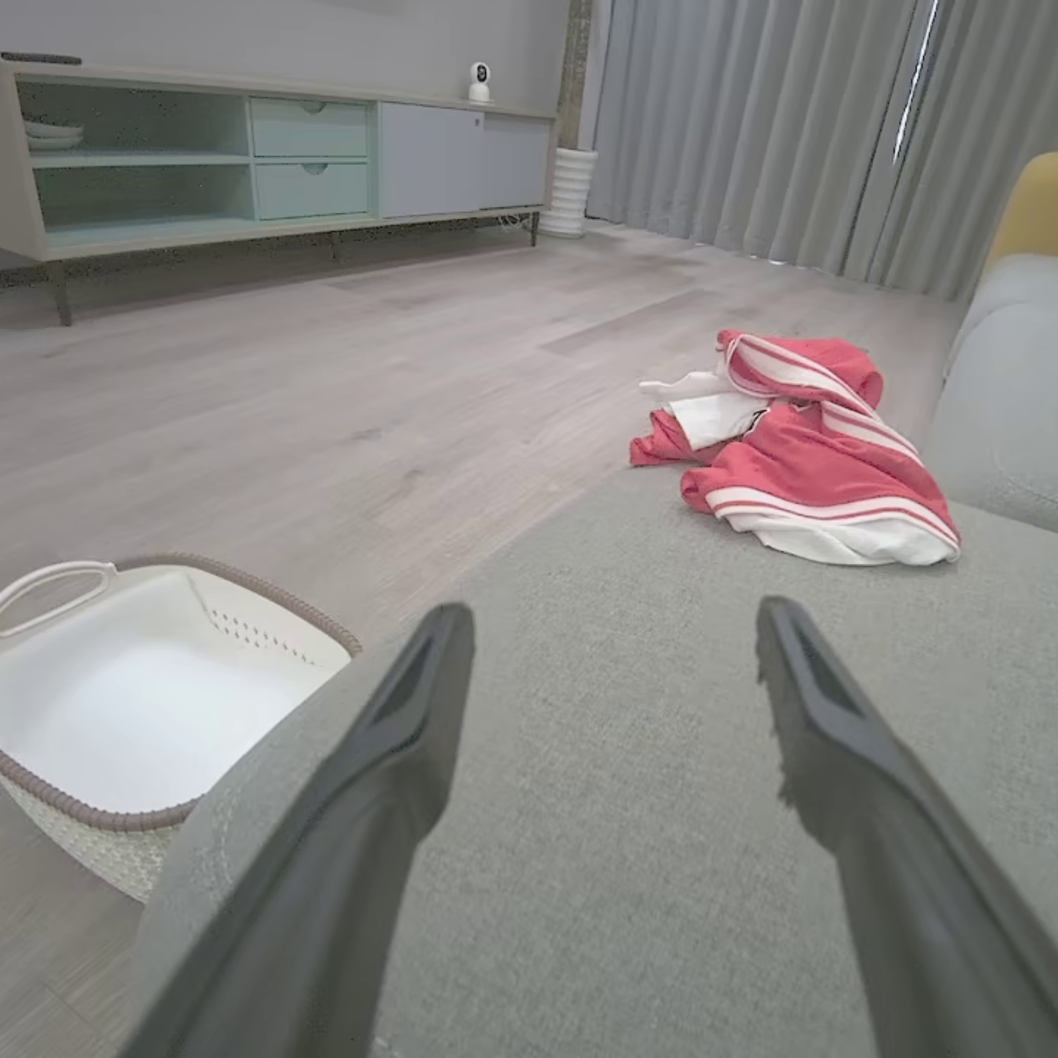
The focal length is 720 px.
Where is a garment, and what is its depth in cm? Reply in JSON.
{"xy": [816, 482], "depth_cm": 42.3}
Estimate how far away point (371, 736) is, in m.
0.082
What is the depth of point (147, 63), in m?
1.844
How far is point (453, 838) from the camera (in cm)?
23.9
